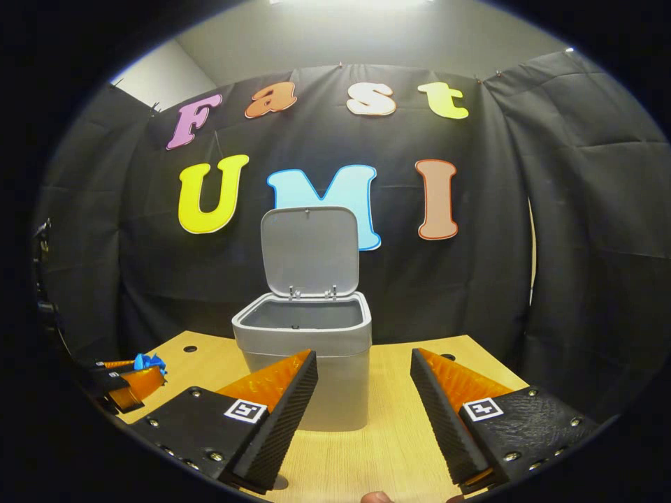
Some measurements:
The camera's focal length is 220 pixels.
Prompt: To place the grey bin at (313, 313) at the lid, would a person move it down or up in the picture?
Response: Up

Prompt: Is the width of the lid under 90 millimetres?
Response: No

